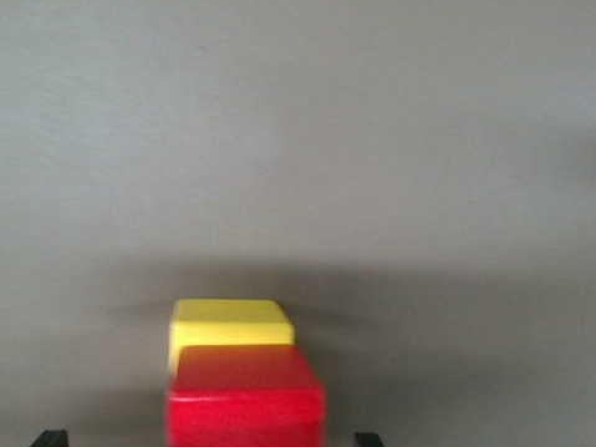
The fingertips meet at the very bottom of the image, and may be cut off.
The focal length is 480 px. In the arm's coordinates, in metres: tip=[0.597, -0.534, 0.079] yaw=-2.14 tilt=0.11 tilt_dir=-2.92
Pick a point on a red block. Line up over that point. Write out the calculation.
Red block: at (245, 405)
Spot straight below the gripper: (212, 443)
Gap right in the image: about 0.011 m
Gap up in the image: about 0.019 m
Image right, in the arm's axes = (cos(yaw), sin(yaw)) = (cos(-2.14), sin(-2.14)) = (-0.539, -0.842)
Image up, in the arm's axes = (-sin(yaw), cos(yaw)) = (0.842, -0.539)
Move = gap right * image right + gap up * image up = 0.011 * (-0.539, -0.842) + 0.019 * (0.842, -0.539) = (0.010, -0.020) m
Target = tip + move = (0.597, -0.534) + (0.010, -0.020) = (0.607, -0.554) m
Distance to move = sqrt(0.010^2 + (-0.020)^2) = 0.022 m
Lined up to begin with (within 0.02 m)? 0.022 >= 0.02, so no
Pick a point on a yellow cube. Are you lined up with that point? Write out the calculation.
Yellow cube: at (202, 320)
Spot straight below the gripper: (212, 443)
Gap right in the image: about -0.003 m
Gap up in the image: about 0.030 m
Image right, in the arm's axes = (cos(yaw), sin(yaw)) = (cos(-2.14), sin(-2.14)) = (-0.539, -0.842)
Image up, in the arm's axes = (-sin(yaw), cos(yaw)) = (0.842, -0.539)
Move = gap right * image right + gap up * image up = -0.003 * (-0.539, -0.842) + 0.030 * (0.842, -0.539) = (0.027, -0.014) m
Target = tip + move = (0.597, -0.534) + (0.027, -0.014) = (0.624, -0.548) m
Distance to move = sqrt(0.027^2 + (-0.014)^2) = 0.030 m
Lined up (within 0.02 m)? 0.030 >= 0.02, so no
